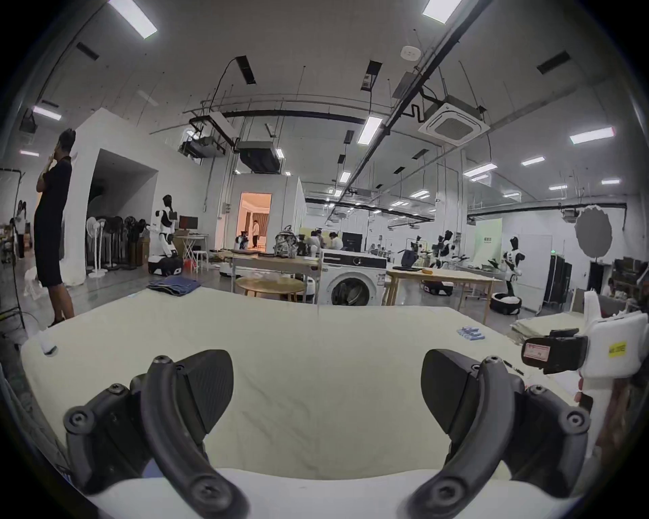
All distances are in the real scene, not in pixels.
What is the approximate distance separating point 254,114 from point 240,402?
193.40 inches

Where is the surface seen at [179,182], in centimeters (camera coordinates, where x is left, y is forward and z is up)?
(411.5, 418.1, 220.2)

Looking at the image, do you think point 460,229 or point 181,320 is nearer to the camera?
point 181,320

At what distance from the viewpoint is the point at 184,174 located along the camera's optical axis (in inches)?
168.31

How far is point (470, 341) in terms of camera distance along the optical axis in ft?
2.300

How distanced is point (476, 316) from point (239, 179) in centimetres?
771.7

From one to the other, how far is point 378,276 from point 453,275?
97.0 cm

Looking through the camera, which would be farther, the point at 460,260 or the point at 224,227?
the point at 224,227

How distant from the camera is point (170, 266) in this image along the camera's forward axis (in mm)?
2838

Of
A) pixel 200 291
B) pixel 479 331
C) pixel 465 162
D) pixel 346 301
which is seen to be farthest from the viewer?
pixel 465 162

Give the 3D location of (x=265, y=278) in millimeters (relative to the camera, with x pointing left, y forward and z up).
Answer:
(682, 2134, -206)

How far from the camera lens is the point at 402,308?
3.837 ft

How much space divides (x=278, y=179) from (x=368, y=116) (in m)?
4.071

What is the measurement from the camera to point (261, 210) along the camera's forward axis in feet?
21.834

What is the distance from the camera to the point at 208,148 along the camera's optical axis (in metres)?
4.459

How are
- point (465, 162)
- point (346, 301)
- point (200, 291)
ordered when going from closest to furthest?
point (200, 291)
point (346, 301)
point (465, 162)

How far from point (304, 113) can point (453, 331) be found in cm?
458.4

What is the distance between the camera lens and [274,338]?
67.3 cm

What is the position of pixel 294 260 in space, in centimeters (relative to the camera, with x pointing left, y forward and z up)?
(28.4, 178.1, -0.4)

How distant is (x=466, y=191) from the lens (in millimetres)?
5715

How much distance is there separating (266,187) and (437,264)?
5.849m

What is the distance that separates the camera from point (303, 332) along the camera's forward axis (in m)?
0.752

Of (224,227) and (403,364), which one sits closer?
(403,364)
